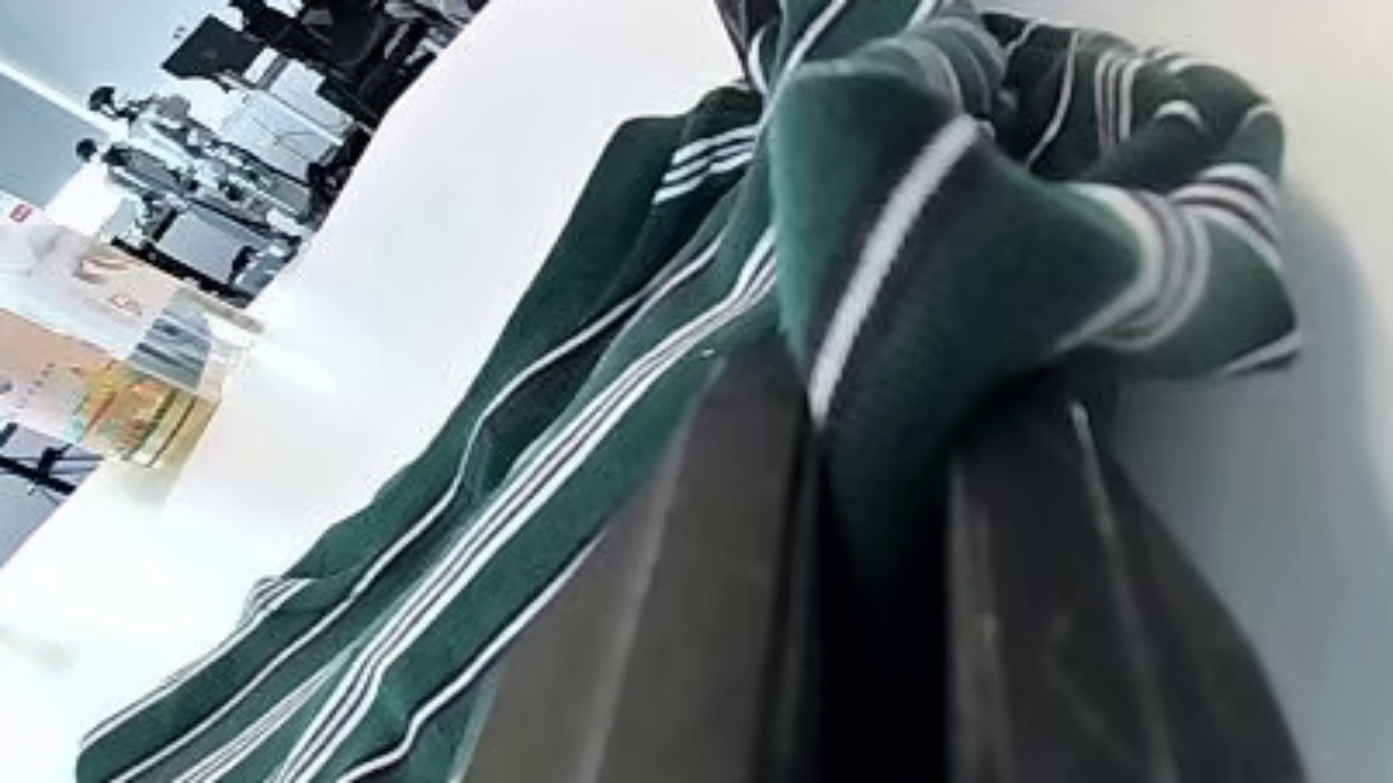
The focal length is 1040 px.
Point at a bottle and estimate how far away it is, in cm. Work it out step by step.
Pixel: (81, 289)
Edge pixels: (42, 324), (85, 237)
Apparent size = sqrt((85 - 42)**2 + (324 - 237)**2) = 97 px
Actual size ~ 5.9 cm
Depth = focal length * actual size / apparent size = 1040 * 5.9 / 97 = 63.3 cm
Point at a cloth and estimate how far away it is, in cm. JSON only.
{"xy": [944, 195], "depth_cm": 7.2}
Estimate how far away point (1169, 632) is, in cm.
6.0
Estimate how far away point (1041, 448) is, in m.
0.067
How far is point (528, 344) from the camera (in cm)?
23.1
